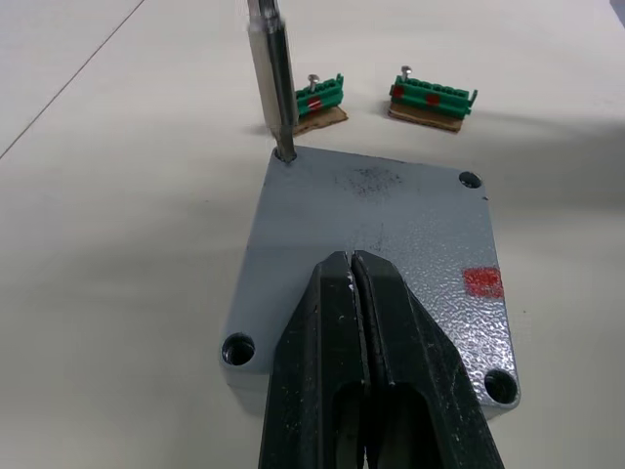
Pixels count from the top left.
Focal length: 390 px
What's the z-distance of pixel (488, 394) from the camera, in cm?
8.7 cm from the camera.
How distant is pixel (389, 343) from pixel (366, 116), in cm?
It comes to 19.0 cm.
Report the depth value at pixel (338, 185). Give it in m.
Somewhere near 0.118 m.
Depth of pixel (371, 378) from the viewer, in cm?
That's 6.4 cm.
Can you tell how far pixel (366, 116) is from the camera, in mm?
It's 231 mm away.
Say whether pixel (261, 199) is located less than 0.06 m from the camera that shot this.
no
